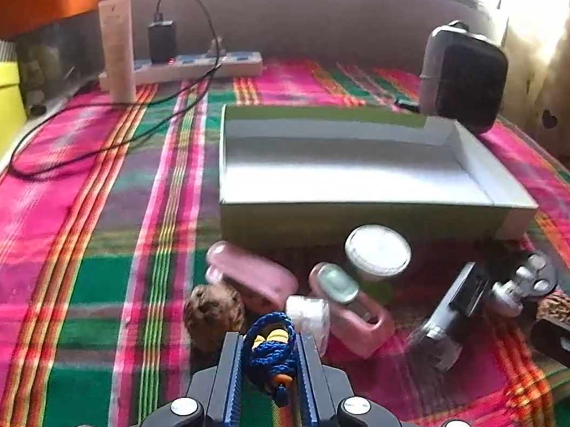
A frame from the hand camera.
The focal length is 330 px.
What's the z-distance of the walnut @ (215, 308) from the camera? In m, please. It's 0.142 m away.
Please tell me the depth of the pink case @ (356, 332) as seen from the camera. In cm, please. The depth is 14.4 cm.
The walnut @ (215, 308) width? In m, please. Looks like 0.027 m.
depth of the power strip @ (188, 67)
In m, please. About 0.425 m from the camera.
